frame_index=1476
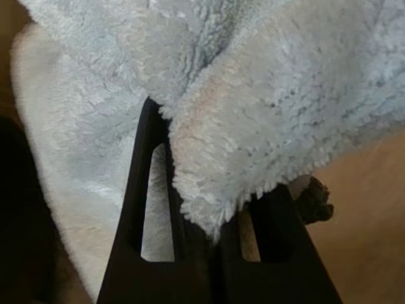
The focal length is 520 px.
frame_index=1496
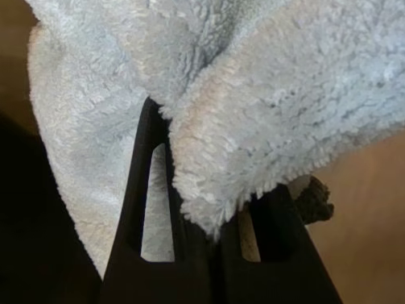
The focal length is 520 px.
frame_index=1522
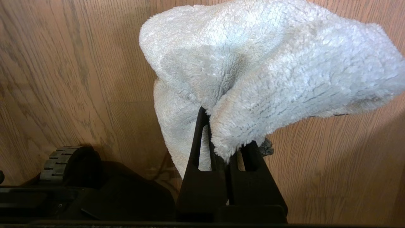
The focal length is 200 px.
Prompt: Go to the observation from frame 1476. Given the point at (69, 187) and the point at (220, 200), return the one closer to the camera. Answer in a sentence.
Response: The point at (220, 200) is closer.

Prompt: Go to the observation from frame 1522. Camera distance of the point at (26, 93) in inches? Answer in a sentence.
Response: I'd say 18.4 inches.

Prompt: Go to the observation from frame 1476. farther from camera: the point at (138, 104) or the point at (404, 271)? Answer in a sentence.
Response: The point at (404, 271) lies farther out.

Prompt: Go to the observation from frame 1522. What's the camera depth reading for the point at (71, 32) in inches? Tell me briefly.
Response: 16.3 inches, roughly.

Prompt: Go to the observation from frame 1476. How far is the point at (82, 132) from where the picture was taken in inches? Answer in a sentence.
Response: The camera is 5.0 inches from the point at (82, 132).

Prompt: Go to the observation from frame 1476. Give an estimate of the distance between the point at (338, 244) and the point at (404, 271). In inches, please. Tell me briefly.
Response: roughly 3.5 inches

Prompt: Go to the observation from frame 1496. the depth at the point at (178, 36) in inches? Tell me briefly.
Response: Looks like 3.9 inches.

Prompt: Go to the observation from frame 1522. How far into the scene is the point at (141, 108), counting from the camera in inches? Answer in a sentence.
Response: The point at (141, 108) sits about 18.9 inches away.

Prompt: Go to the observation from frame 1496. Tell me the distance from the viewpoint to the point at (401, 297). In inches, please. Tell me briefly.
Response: About 27.3 inches.

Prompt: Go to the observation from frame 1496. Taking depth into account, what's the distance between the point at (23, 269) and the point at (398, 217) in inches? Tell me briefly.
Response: Straight line: 16.5 inches.

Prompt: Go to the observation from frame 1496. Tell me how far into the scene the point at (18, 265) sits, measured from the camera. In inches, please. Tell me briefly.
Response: Close to 14.3 inches.

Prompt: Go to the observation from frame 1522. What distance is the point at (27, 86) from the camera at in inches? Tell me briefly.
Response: Maybe 18.1 inches.

